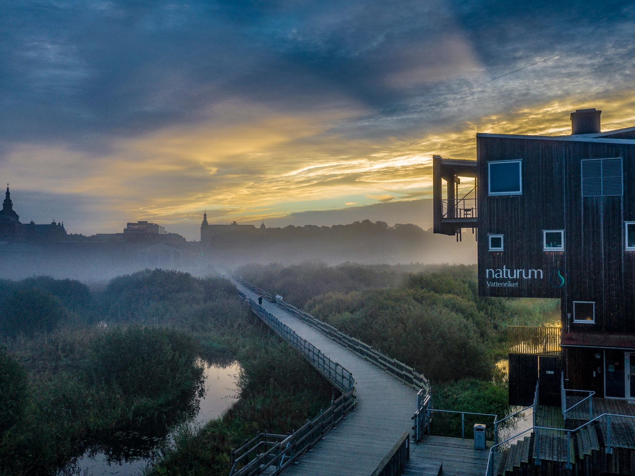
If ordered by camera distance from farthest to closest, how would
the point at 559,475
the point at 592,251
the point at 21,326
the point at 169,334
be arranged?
1. the point at 21,326
2. the point at 169,334
3. the point at 592,251
4. the point at 559,475

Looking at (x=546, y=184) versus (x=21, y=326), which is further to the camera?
(x=21, y=326)

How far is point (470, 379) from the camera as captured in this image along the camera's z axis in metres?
23.1

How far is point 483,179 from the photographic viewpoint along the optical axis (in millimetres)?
17386

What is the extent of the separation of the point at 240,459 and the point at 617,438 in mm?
12269

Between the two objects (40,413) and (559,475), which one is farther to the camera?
(40,413)

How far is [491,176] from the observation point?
17267 millimetres

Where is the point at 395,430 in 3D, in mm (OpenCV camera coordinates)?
(2539, 6254, 14269)

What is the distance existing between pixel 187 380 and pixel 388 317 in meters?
13.9

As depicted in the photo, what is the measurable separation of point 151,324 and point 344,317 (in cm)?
1959

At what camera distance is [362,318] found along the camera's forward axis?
32.9 meters

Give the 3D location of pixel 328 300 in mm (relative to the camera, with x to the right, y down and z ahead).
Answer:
(1109, 6149, 43581)

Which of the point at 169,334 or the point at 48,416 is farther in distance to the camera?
the point at 169,334

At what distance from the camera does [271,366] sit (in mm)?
25719

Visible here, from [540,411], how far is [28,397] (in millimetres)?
21460

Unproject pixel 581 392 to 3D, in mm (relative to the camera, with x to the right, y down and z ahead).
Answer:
(9334, 5483, 15349)

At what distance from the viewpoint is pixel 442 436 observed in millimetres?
14222

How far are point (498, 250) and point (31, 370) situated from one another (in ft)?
101

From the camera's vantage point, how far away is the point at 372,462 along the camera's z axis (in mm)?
12179

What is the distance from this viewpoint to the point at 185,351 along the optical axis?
3161 cm

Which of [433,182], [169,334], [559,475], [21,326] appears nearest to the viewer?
[559,475]

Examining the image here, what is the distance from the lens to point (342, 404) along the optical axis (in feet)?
50.2

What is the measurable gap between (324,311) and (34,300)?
27693 millimetres
